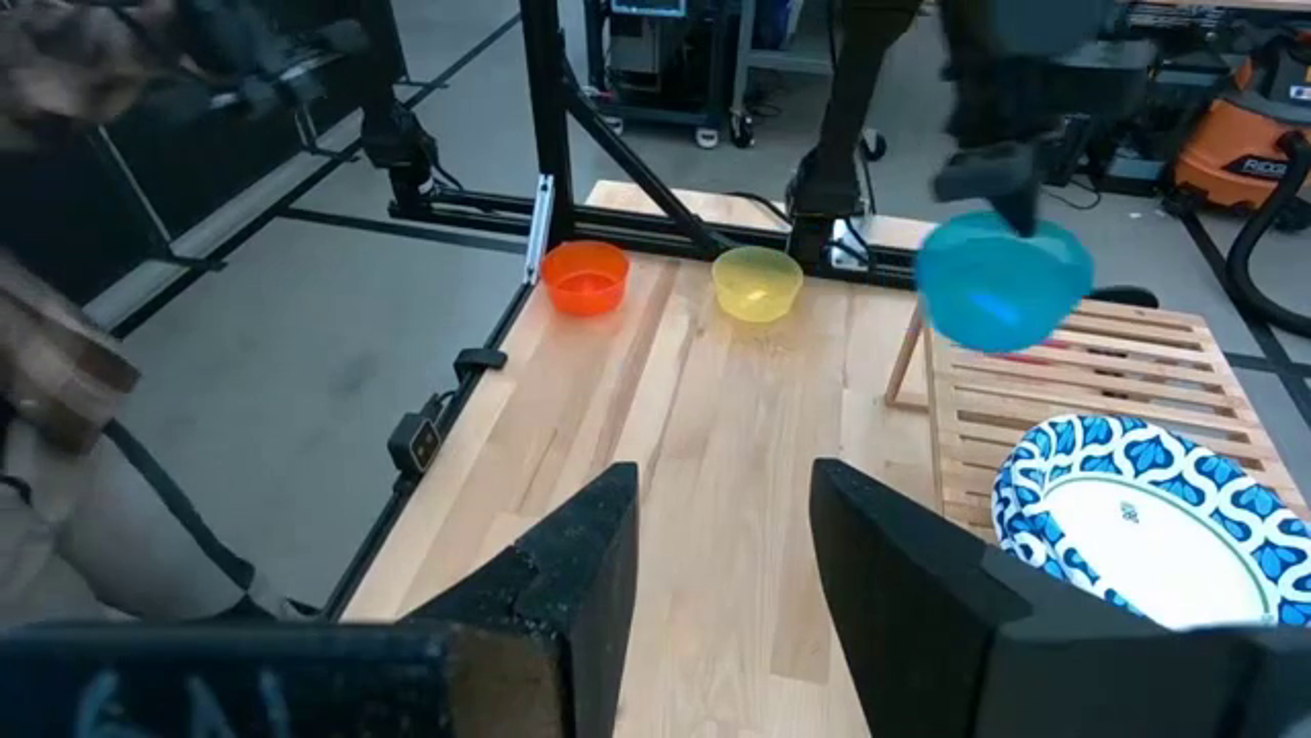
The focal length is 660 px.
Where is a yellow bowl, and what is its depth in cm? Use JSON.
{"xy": [758, 273], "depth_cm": 87.0}
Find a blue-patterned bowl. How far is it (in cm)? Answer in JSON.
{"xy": [1131, 511], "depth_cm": 43.3}
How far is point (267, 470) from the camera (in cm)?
164.8
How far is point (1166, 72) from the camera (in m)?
2.411
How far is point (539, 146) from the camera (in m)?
0.864
